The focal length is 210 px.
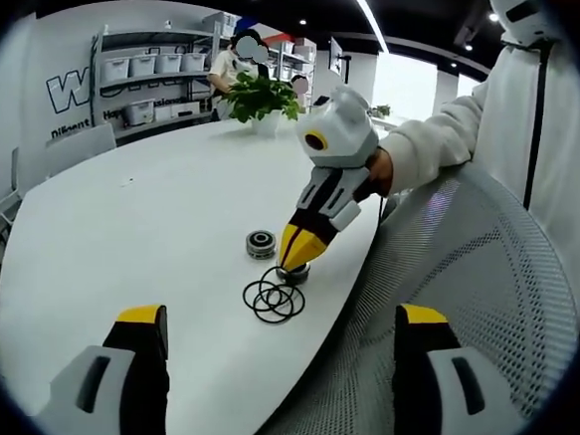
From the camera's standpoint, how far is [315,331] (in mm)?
196

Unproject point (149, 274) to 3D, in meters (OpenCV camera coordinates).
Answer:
(-0.189, 0.077, 0.231)

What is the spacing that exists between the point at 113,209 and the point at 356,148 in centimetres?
48.2

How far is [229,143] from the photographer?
2.532ft

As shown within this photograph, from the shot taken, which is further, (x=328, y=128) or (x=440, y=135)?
(x=440, y=135)

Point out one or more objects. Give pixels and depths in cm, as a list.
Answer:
- leafy green potted plant (263, 99): 80.4 cm

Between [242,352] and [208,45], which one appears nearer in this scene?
[242,352]

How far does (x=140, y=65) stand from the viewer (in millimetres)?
1293

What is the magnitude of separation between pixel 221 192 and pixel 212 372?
1.158 feet

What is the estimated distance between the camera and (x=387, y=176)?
9.05 inches

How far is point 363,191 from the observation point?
8.31 inches

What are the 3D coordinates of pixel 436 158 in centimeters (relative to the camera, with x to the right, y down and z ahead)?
(20.5, -8.1, 23.5)

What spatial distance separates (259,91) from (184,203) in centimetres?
64.4

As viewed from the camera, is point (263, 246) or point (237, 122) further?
point (237, 122)

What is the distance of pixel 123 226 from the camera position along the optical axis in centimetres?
30.3

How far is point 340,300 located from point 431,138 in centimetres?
24.7

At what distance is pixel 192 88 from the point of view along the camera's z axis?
237.0 centimetres

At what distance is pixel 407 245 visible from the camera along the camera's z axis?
0.269 m
